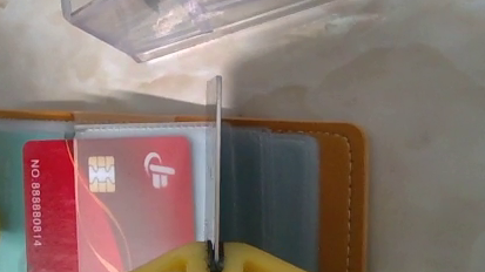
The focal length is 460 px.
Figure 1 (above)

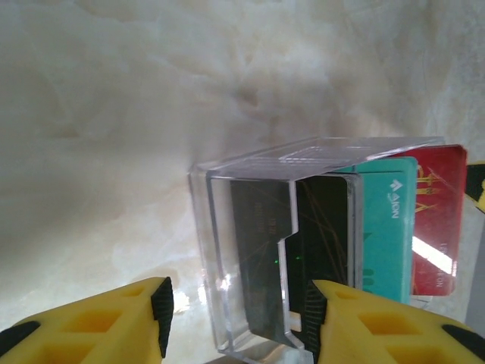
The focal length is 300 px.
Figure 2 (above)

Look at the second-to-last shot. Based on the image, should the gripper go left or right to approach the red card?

Left.

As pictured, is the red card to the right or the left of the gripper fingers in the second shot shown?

Right.

